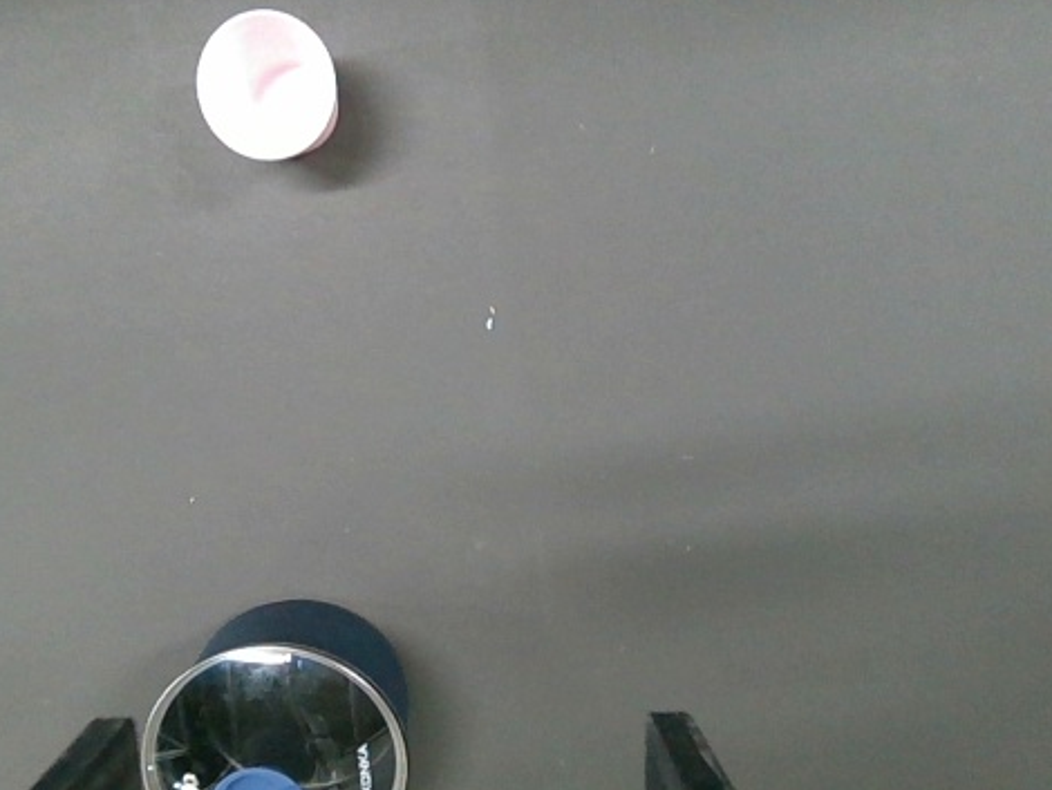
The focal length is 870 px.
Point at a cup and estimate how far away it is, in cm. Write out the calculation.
Location: (267, 81)
Edges: (267, 10), (267, 160)
Size in the image = 160 - 10 = 150 px
True size ≈ 7.9 cm
Distance from the camera = focal length · true size / size in the image = 870 · 7.9 / 150 = 45.8 cm
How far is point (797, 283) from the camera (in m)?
0.567
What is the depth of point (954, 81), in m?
0.537
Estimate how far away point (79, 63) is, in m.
0.541
